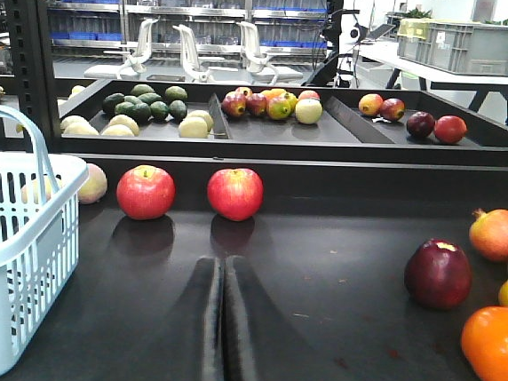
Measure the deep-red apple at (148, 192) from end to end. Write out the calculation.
Physical span ≈ 9.8 cm
Edge pixels: (116, 192), (175, 192)
Apparent span = 175 − 116 = 59 px
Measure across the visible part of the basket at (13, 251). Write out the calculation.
Physical span ≈ 25.0 cm
Edge pixels: (13, 109), (13, 364)
Apparent span = 364 − 109 = 255 px
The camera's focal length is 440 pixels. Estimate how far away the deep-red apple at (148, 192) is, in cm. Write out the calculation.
Depth = focal length × physical span ÷ apparent span = 440 × 9.8 ÷ 59 = 73.1 cm
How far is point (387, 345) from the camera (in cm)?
49.7
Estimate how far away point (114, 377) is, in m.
0.07
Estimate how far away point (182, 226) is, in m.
0.75
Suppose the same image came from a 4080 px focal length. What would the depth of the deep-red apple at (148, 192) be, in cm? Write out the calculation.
Depth = focal length × physical span ÷ apparent span = 4080 × 9.8 ÷ 59 = 677.7 cm
